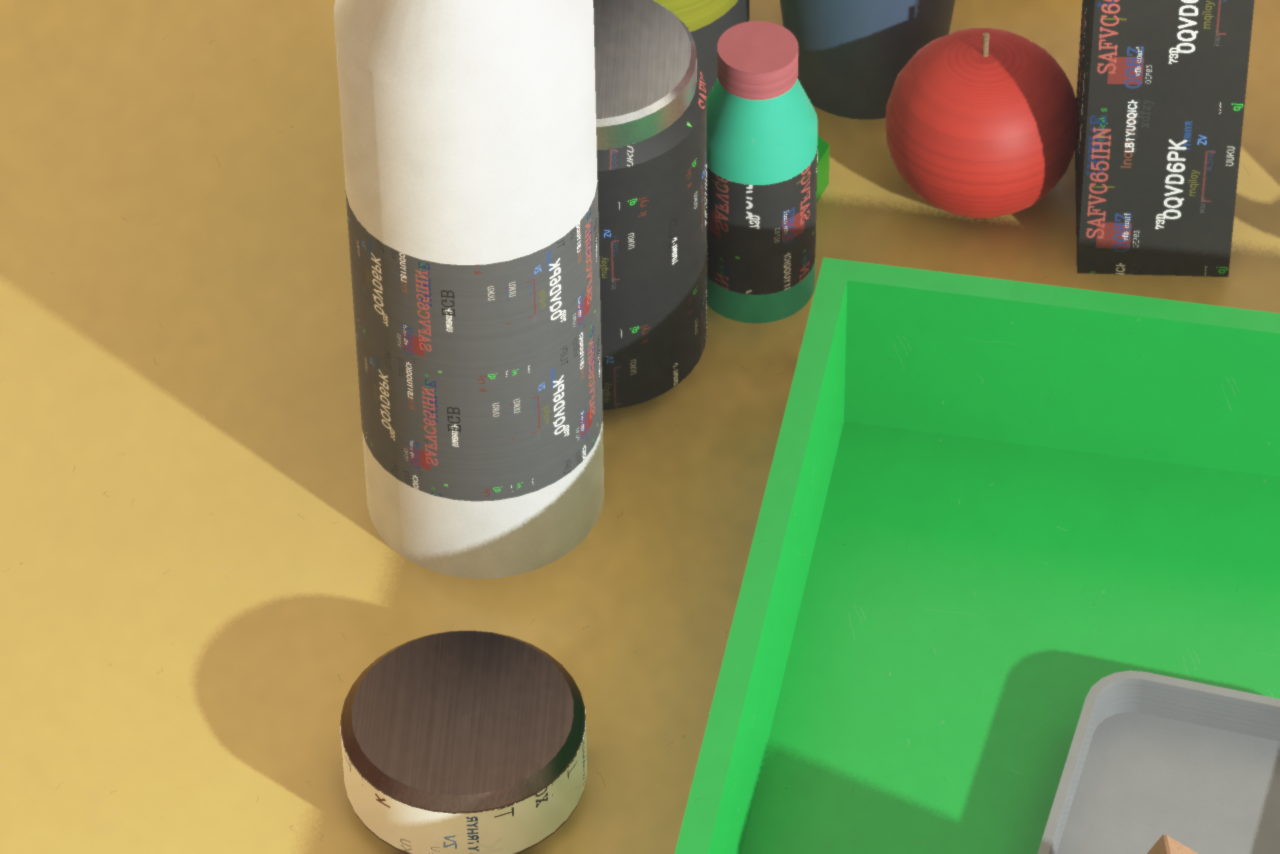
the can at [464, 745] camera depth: 1.76 m
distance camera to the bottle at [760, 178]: 1.91 m
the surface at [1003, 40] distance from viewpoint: 1.97 m
